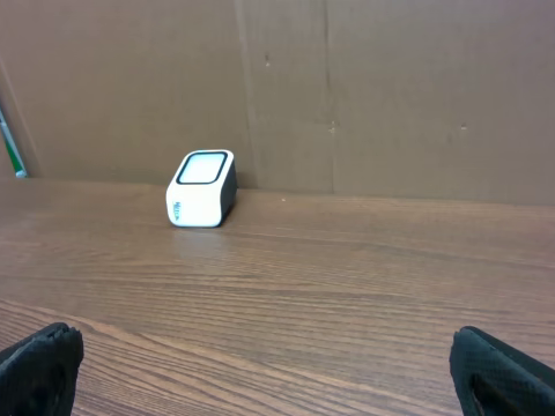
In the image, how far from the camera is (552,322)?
338 millimetres

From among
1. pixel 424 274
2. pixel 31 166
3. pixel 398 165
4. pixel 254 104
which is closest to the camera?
pixel 424 274

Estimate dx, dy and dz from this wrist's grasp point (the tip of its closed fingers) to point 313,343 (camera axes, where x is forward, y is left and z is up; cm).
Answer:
(24.8, -3.5, -9.0)

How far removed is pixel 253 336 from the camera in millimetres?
358

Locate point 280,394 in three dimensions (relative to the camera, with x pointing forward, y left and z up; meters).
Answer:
(0.297, -0.002, -0.148)

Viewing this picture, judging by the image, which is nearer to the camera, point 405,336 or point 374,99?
point 405,336

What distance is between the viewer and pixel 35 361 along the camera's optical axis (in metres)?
0.077

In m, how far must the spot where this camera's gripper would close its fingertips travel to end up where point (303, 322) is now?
0.286

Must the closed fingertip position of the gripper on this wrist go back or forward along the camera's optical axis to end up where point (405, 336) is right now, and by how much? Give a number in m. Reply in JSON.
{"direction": "forward", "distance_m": 0.245}

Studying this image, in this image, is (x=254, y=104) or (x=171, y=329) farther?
(x=254, y=104)

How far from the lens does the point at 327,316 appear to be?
1.231ft

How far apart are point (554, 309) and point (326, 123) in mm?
389

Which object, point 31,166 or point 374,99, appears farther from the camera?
point 31,166

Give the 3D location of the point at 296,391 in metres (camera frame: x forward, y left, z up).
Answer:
(0.299, -0.015, -0.146)

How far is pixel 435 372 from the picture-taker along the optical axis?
303 millimetres

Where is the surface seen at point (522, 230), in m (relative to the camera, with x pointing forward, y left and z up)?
(0.482, -0.315, -0.029)

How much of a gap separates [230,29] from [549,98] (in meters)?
0.466

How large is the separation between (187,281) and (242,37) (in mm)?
394

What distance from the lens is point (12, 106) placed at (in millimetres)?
899

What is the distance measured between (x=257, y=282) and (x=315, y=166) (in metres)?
0.277

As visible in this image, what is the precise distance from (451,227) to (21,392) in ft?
1.711

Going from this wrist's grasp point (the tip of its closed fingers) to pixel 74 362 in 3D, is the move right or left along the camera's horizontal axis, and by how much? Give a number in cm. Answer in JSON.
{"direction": "left", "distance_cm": 5.0}

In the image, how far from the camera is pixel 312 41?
560mm

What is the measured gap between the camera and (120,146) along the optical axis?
31.64 inches

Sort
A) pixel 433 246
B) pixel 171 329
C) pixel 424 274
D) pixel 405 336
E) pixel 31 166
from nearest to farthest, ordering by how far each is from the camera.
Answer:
pixel 405 336 → pixel 171 329 → pixel 424 274 → pixel 433 246 → pixel 31 166

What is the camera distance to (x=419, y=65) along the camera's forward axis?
521 millimetres

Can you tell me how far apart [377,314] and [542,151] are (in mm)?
349
